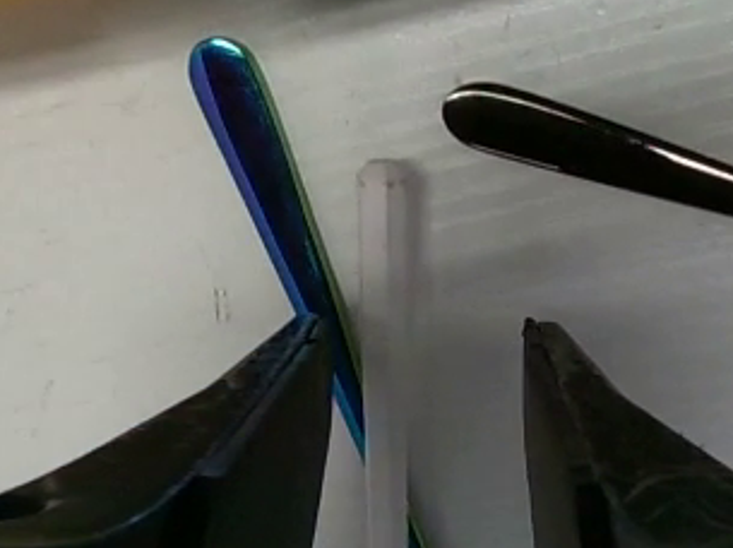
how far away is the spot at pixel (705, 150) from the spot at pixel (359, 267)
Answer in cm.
Approximately 6.1 centimetres
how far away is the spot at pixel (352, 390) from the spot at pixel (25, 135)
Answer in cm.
Approximately 7.2 centimetres
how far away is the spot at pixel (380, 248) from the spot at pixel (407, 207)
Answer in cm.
Approximately 0.9 centimetres
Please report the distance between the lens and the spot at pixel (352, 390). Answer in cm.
Approximately 16.9 centimetres
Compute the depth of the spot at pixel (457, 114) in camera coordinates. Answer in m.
Approximately 0.150 metres
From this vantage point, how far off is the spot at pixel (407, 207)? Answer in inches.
Approximately 6.2 inches
